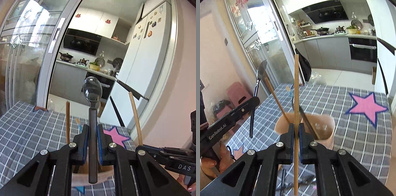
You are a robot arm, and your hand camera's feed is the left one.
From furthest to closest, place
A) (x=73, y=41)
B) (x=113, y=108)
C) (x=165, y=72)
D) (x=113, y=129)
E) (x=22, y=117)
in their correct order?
1. (x=73, y=41)
2. (x=113, y=108)
3. (x=113, y=129)
4. (x=165, y=72)
5. (x=22, y=117)

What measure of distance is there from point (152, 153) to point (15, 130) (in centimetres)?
48.2

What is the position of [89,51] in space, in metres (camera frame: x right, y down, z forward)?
(-0.197, -1.158, 2.094)

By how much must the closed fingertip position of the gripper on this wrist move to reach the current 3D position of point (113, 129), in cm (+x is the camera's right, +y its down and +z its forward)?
(10.9, 16.1, 44.4)

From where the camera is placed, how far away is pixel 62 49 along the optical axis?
2.040 metres

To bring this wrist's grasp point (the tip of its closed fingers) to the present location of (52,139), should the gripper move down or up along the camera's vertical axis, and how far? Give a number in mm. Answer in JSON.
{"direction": "down", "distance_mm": 133}

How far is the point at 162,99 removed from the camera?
0.440 m

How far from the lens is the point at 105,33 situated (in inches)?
65.58

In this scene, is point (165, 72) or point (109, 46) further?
point (109, 46)

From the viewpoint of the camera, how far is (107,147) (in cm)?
7.7

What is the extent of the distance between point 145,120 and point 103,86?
59.26 inches

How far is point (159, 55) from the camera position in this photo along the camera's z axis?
49.6cm

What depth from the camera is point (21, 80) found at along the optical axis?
481mm

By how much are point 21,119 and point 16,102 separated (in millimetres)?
177

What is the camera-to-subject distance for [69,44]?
1.978 m

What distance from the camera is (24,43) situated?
1.225ft

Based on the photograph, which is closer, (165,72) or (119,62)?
(165,72)

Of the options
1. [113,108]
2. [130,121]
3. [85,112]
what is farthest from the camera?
[85,112]

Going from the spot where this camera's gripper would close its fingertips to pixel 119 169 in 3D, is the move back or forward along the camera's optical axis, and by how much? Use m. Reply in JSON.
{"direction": "back", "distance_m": 0.078}

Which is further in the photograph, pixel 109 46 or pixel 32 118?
pixel 109 46

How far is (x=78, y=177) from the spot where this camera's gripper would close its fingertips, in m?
0.140

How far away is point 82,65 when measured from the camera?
6.409 feet

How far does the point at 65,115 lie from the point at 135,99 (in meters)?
0.529

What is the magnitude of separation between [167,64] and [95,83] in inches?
20.30

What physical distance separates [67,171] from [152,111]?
0.539 metres

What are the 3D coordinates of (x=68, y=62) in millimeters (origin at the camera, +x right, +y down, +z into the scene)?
(-620, -768, 1833)

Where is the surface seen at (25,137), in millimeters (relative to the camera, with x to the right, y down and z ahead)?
(-294, 159, 269)
